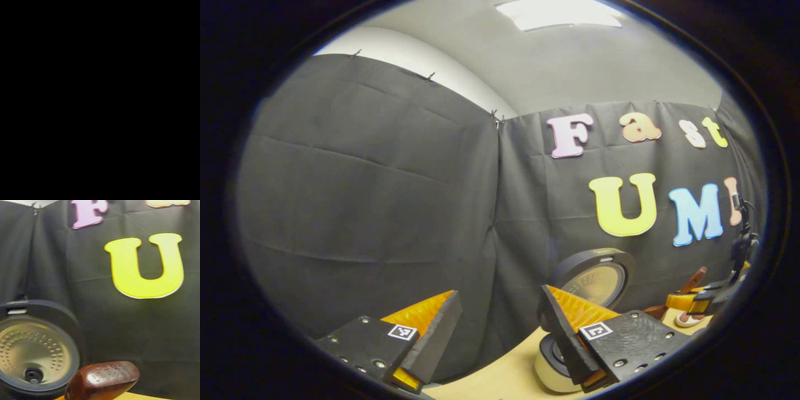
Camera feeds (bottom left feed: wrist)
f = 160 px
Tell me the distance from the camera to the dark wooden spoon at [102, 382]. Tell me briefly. About 6.4 centimetres.
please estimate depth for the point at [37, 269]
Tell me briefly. Somewhere near 102.4 centimetres.
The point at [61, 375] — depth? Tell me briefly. Approximately 27.8 centimetres.
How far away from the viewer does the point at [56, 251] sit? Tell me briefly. Looks like 97.0 centimetres.
